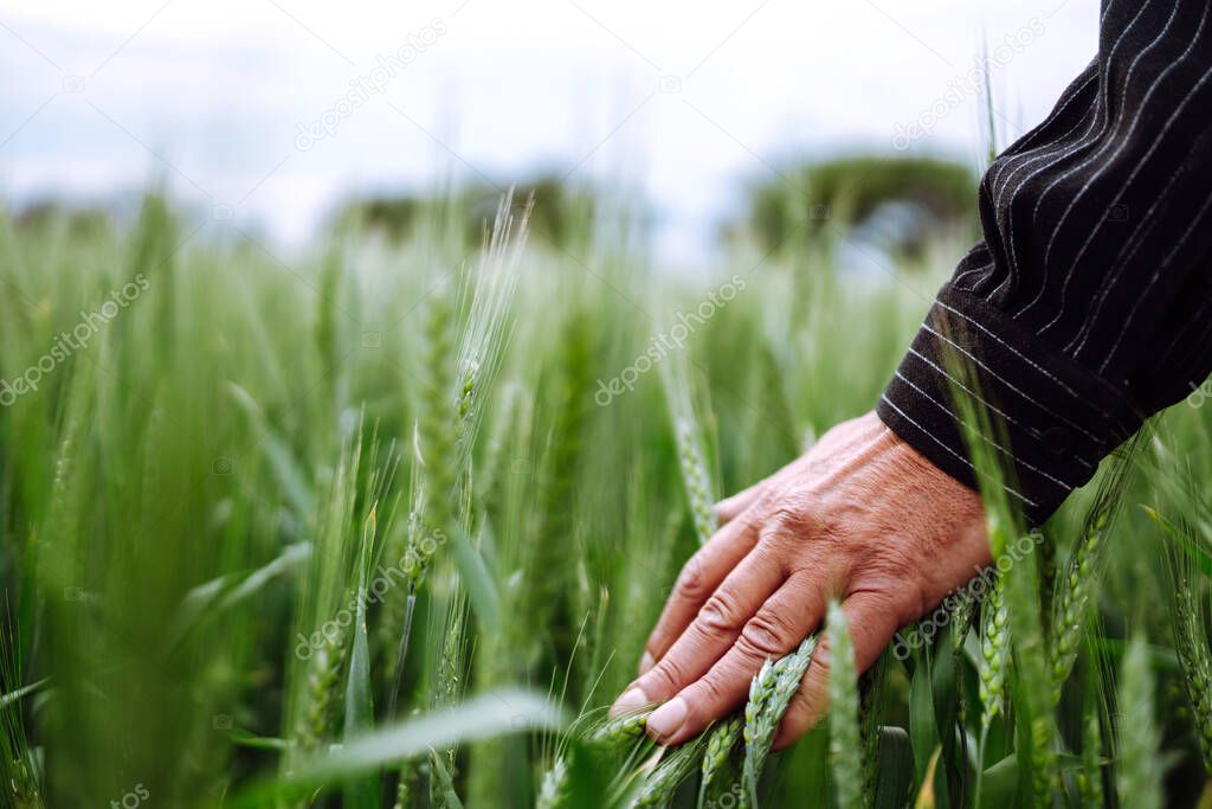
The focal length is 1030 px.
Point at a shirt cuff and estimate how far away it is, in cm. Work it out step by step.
Location: (1012, 398)
Endpoints: (906, 354), (1107, 454)
Apparent size = √((1107 - 906)² + (454 - 354)²) = 225 px
Actual size ≈ 9.5 cm
Depth = focal length × actual size / apparent size = 1030 × 9.5 / 225 = 43.5 cm
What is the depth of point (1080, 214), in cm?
41.8
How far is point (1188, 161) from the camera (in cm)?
40.5
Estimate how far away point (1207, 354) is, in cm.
42.5
